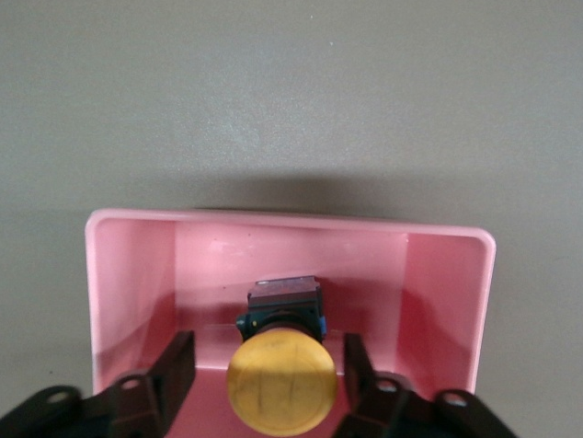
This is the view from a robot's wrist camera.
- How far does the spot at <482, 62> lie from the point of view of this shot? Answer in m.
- approximately 0.186 m
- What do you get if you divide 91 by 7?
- Dividing 91 by 7 gives 13.
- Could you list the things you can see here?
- I can see a pink bin, a round yellow-topped item with a dark body, two black gripper fingers and a plain grey surface.
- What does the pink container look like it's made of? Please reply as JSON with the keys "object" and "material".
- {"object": "pink container", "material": "plastic"}
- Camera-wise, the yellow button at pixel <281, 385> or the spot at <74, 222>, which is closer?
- the yellow button at pixel <281, 385>
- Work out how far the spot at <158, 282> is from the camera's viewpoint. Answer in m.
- approximately 0.177 m
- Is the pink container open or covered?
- It is open, with no lid on it.
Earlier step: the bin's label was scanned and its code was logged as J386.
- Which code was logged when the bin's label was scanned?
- J386
